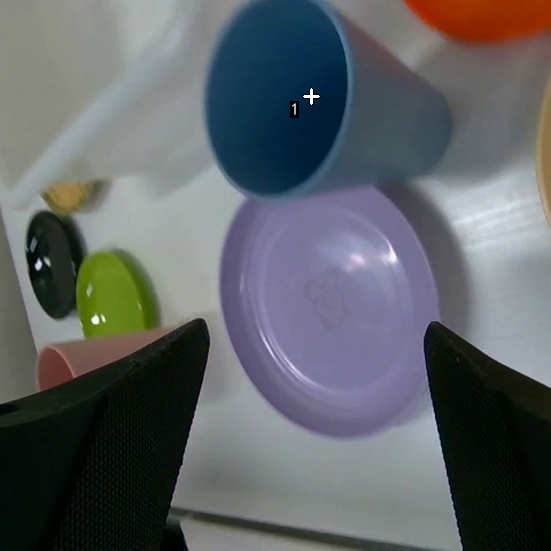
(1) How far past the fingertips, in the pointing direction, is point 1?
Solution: about 0.155 m
